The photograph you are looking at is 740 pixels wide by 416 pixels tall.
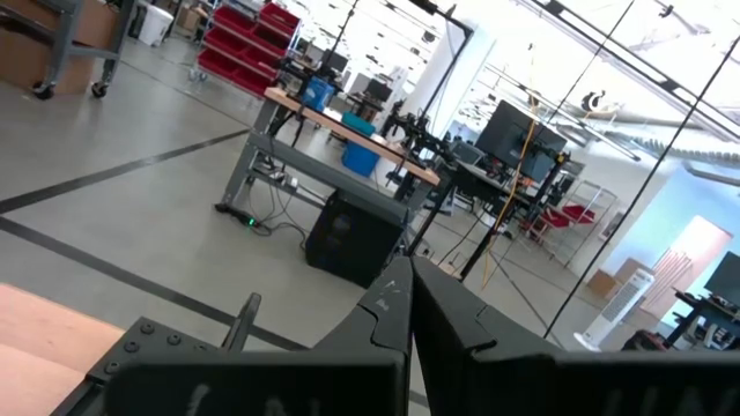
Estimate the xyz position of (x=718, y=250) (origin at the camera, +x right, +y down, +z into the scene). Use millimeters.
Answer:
(4179, 464, 4483)

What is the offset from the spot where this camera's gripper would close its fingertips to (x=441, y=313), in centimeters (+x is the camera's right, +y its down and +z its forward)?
(0.3, 0.1, -3.7)

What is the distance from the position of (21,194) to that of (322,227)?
54.62 inches

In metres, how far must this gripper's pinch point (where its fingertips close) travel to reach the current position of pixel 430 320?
0.03

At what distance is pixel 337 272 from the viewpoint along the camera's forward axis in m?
2.33

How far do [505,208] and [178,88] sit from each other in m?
3.81

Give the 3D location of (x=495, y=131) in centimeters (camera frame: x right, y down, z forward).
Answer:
(81.0, -53.4, 247.7)

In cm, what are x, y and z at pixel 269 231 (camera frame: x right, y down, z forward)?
(-67.0, 13.0, 244.0)

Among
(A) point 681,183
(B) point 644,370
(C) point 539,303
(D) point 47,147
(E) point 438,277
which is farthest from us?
(A) point 681,183

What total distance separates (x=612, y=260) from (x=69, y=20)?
6.15m

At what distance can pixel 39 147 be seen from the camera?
6.506ft

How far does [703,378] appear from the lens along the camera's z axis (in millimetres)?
35

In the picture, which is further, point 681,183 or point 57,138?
point 681,183

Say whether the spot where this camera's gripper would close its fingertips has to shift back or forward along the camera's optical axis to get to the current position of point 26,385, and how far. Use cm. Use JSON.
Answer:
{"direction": "forward", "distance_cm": 10.1}

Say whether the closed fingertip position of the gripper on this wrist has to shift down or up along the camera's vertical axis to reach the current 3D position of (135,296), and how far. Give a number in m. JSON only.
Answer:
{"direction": "down", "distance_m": 0.309}

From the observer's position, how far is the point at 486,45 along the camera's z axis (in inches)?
111.30

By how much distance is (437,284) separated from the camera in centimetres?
8.4

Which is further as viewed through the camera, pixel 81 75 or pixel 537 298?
pixel 537 298

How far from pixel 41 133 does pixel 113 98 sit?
1.16 metres

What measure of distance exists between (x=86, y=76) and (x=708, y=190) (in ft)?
21.61

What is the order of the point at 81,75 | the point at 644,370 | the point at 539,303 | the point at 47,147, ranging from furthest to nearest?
1. the point at 539,303
2. the point at 81,75
3. the point at 47,147
4. the point at 644,370

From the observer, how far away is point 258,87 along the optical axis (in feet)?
15.70

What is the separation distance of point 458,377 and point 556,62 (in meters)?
5.14

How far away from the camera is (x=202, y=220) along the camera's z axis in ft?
7.10

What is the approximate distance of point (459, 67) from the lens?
2912mm

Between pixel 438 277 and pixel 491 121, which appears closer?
pixel 438 277

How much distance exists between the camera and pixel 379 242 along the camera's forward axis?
229.2cm
